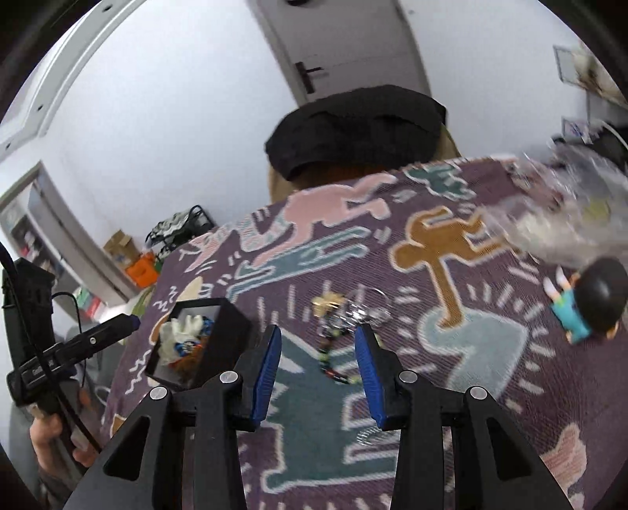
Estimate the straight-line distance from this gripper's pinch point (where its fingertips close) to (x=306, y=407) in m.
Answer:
0.119

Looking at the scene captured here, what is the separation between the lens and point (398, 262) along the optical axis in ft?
0.934

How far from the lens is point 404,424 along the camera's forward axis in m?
0.062

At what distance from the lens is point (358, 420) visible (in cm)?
17.8

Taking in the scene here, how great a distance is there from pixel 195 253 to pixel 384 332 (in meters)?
0.455

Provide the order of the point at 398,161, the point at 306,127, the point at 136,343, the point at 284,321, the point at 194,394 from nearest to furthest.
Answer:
the point at 194,394, the point at 284,321, the point at 136,343, the point at 398,161, the point at 306,127

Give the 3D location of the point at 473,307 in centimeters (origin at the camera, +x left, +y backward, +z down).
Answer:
(-15.7, -20.7, 3.8)

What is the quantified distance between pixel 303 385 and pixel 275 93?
1.629m

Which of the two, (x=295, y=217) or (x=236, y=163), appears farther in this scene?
(x=236, y=163)

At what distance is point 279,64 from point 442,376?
167.7cm

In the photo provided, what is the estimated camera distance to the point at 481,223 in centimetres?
27.2

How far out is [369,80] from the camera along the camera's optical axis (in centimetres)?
116.5

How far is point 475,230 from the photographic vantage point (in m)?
0.269

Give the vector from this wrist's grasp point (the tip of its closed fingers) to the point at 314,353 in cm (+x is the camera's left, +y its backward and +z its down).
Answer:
(0.5, -11.3, 5.0)

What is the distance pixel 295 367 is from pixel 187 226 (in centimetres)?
181.5

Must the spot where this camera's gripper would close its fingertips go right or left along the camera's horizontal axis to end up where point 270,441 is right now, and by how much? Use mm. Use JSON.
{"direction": "left", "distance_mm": 46}

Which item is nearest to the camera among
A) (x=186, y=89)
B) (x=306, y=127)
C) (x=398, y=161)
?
(x=398, y=161)

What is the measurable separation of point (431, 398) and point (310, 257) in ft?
0.980

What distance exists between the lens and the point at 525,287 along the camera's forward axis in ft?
0.623

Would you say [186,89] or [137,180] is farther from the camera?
[137,180]

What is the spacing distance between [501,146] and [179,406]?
1.268 metres

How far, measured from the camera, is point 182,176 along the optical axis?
5.228 feet

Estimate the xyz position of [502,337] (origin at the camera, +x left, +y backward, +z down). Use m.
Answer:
(-0.173, -0.172, 0.063)

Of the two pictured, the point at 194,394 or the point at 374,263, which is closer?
the point at 194,394

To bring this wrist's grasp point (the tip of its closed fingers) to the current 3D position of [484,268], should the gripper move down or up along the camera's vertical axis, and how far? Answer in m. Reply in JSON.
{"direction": "up", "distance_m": 0.038}

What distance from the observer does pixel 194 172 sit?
1.578 meters

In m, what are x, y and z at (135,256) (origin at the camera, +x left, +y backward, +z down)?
(1.931, -2.032, -0.143)
